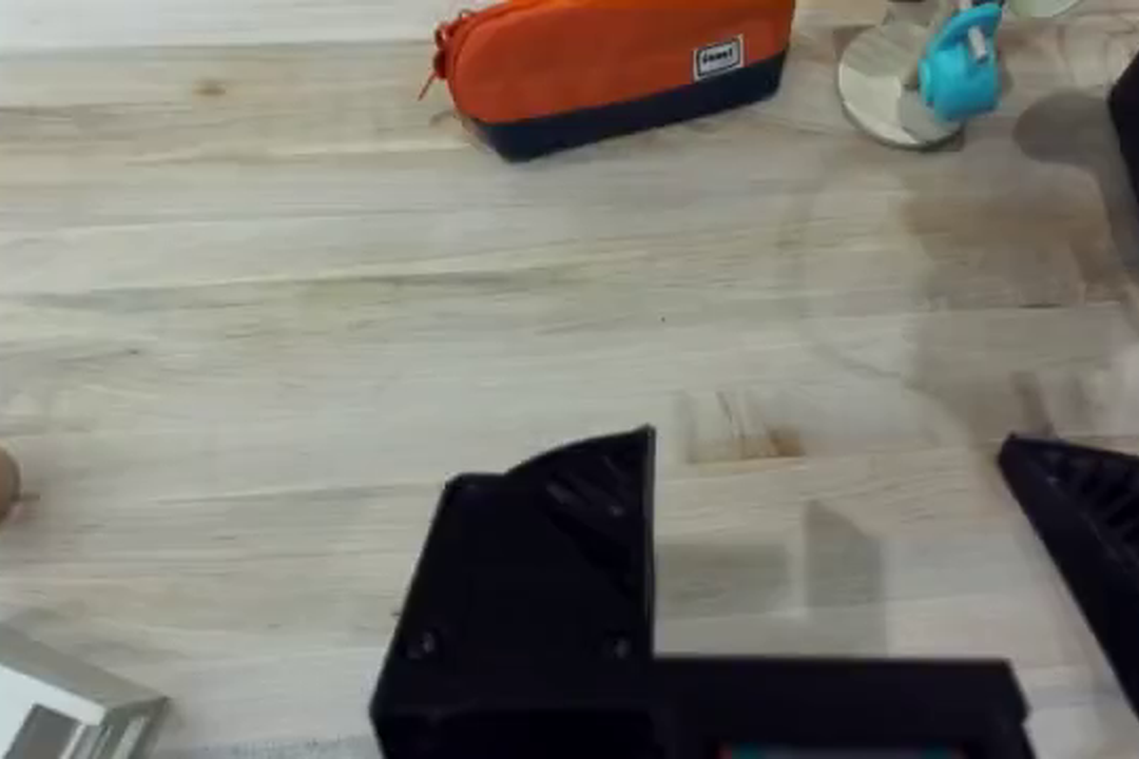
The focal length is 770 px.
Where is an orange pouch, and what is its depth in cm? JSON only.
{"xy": [572, 72], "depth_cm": 48.6}
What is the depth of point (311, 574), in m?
0.456
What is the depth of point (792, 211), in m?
0.535
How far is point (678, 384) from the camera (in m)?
0.497
